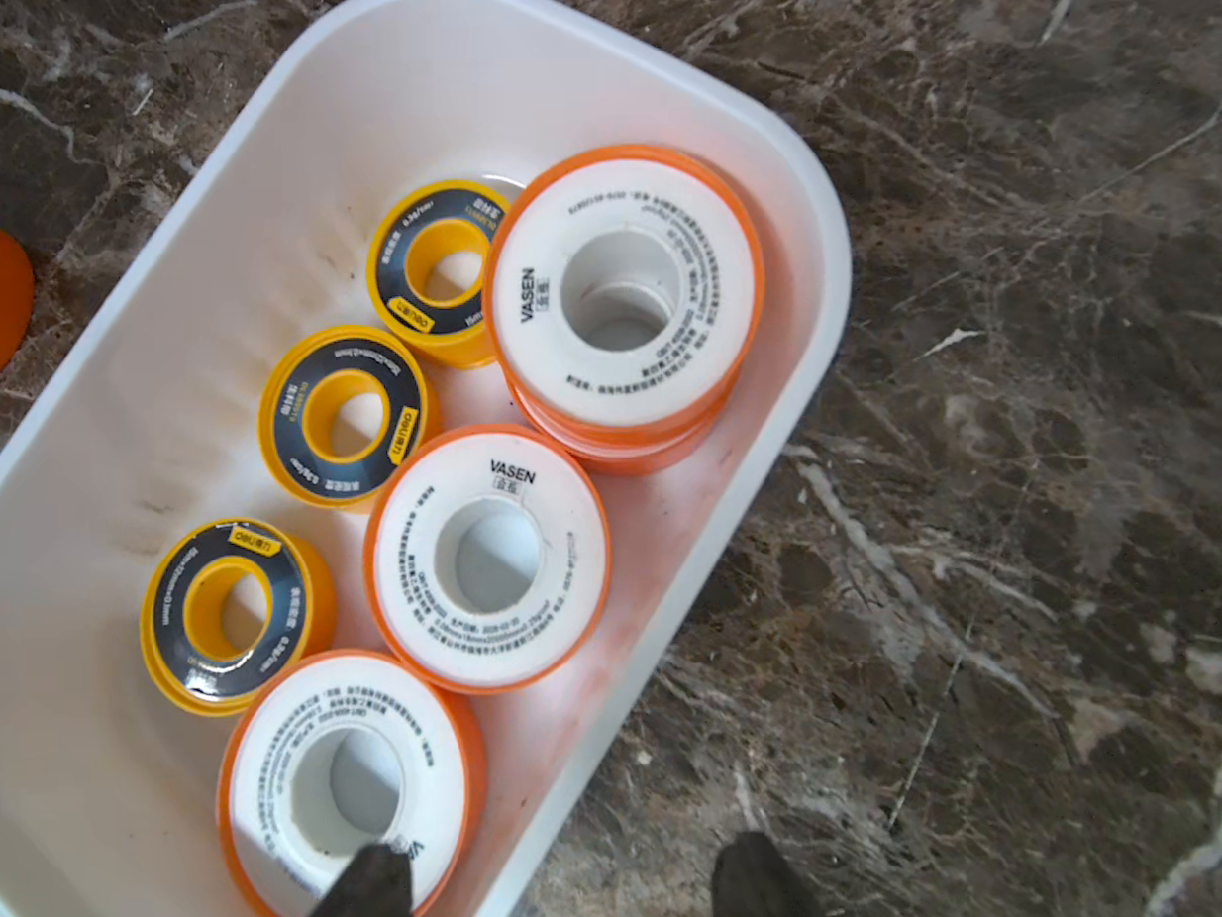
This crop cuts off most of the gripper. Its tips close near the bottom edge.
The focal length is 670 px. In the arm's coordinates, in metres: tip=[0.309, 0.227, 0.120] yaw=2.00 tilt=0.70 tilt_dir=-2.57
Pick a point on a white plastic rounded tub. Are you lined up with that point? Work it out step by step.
White plastic rounded tub: at (450, 76)
Where the gripper would land if lowered vertically: (608, 759)
Gap right in the picture ~ -0.044 m
Gap up in the picture ~ 0.187 m
Picture right, in the arm's axes = (cos(yaw), sin(yaw)) = (cos(2.00), sin(2.00)) = (-0.416, 0.909)
Picture up, in the arm's axes = (-sin(yaw), cos(yaw)) = (-0.909, -0.416)
Move = gap right * picture right + gap up * picture up = -0.044 * (-0.416, 0.909) + 0.187 * (-0.909, -0.416) = (-0.152, -0.118) m
New position = tip + move = (0.309, 0.227) + (-0.152, -0.118) = (0.157, 0.109) m
Distance to move = sqrt((-0.152)**2 + (-0.118)**2) = 0.192 m
Lined up (within 0.02 m)? 0.192 >= 0.02, so no
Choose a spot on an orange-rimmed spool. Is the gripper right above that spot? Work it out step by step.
Orange-rimmed spool: at (628, 254)
Where the gripper would land if lowered vertically: (608, 759)
Gap right in the picture ~ 0.010 m
Gap up in the picture ~ 0.127 m
Picture right, in the arm's axes = (cos(yaw), sin(yaw)) = (cos(2.00), sin(2.00)) = (-0.416, 0.909)
Picture up, in the arm's axes = (-sin(yaw), cos(yaw)) = (-0.909, -0.416)
Move = gap right * picture right + gap up * picture up = 0.010 * (-0.416, 0.909) + 0.127 * (-0.909, -0.416) = (-0.120, -0.044) m
New position = tip + move = (0.309, 0.227) + (-0.120, -0.044) = (0.189, 0.183) m
Distance to move = sqrt((-0.120)**2 + (-0.044)**2) = 0.128 m
Lined up (within 0.02 m)? 0.128 >= 0.02, so no
